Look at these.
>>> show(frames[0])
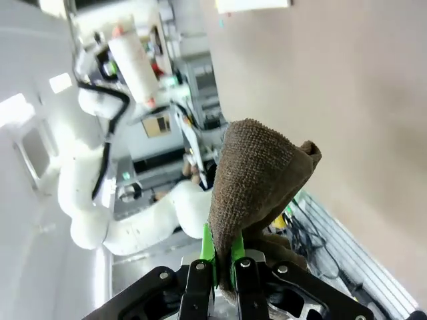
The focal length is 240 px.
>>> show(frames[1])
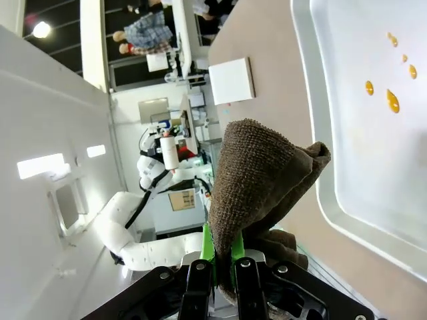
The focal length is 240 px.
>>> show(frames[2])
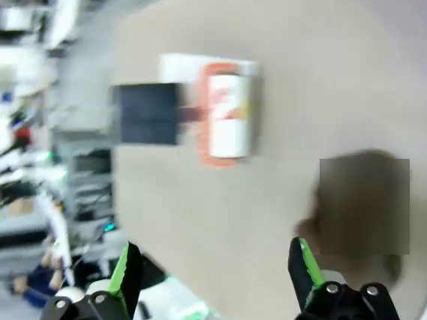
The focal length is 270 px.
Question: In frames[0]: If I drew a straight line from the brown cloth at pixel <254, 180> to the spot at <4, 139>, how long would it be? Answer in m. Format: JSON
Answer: {"estimate_m": 2.59}

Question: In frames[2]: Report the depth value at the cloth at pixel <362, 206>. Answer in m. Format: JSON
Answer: {"estimate_m": 0.26}

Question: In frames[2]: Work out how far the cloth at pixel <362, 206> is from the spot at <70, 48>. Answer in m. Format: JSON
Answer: {"estimate_m": 5.15}

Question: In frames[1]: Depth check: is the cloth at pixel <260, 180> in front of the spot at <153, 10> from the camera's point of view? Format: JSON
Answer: {"estimate": true}

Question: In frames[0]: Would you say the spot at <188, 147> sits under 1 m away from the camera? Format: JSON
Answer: {"estimate": false}

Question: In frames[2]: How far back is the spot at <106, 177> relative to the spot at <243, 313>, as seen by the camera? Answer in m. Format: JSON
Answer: {"estimate_m": 1.75}

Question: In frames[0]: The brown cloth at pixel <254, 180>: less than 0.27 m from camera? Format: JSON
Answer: {"estimate": true}

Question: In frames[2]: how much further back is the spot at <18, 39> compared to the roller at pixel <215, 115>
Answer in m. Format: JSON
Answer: {"estimate_m": 3.55}

